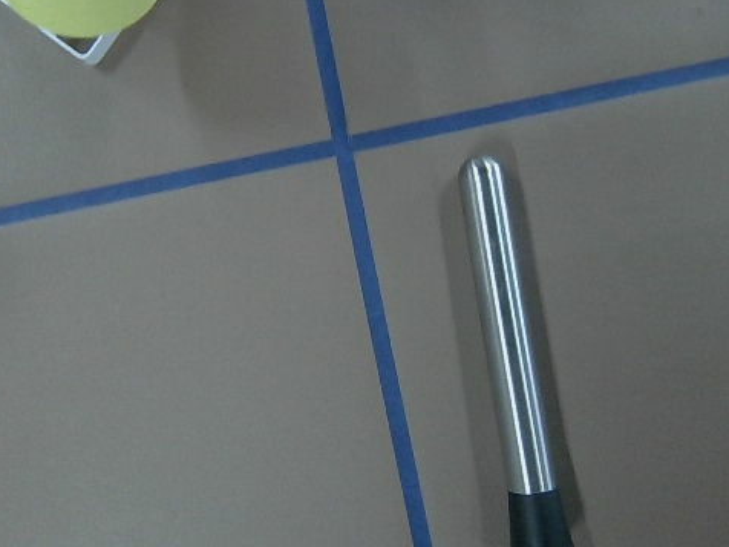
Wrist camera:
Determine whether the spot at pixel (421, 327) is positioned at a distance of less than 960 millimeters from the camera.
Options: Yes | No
Yes
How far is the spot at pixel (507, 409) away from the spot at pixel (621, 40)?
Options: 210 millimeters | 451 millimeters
210 millimeters
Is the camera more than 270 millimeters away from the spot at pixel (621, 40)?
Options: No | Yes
Yes
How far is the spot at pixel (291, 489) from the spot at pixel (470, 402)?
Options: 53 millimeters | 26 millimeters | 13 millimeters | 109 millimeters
109 millimeters
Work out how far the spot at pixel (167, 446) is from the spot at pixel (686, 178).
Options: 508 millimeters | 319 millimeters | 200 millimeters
319 millimeters
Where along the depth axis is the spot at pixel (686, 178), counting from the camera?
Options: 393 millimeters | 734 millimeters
393 millimeters
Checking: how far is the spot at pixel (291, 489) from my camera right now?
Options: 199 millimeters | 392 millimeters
392 millimeters
